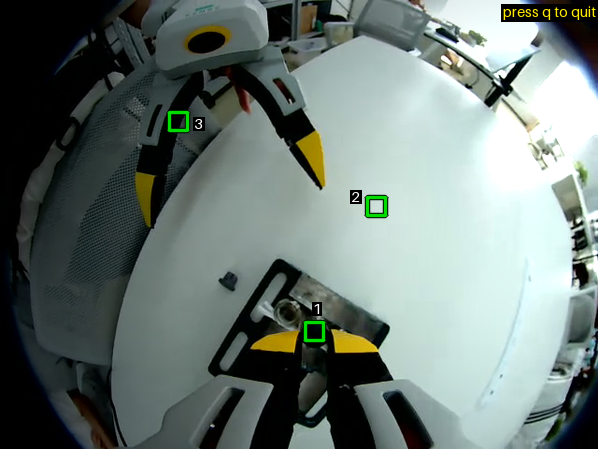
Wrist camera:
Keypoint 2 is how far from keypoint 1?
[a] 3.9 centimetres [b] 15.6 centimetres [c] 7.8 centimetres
b
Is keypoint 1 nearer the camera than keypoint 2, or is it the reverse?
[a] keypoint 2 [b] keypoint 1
b
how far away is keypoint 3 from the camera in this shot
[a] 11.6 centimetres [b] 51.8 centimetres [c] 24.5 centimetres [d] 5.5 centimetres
a
